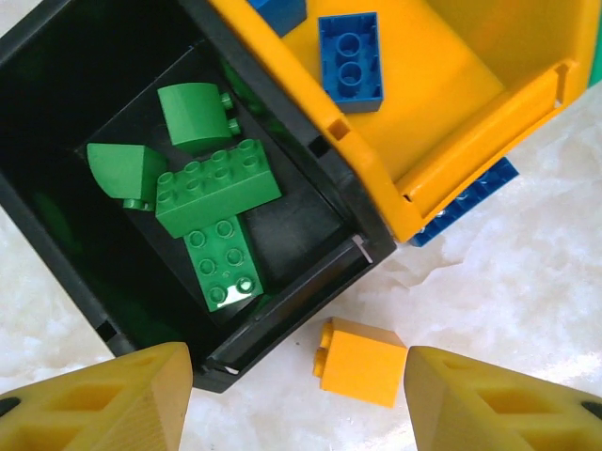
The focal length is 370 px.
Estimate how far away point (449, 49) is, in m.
0.21
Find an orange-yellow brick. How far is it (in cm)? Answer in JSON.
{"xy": [362, 360], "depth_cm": 18.7}
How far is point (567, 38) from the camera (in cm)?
16.0
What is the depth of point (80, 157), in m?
0.23
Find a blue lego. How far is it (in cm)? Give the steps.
Pixel: (351, 58)
Edges: (320, 65), (380, 61)
Apparent size = sqrt((380 - 320)^2 + (65 - 61)^2) = 60 px
True size ≈ 3.2 cm
Distance = focal length * true size / apparent size = 370 * 3.2 / 60 = 19.7 cm
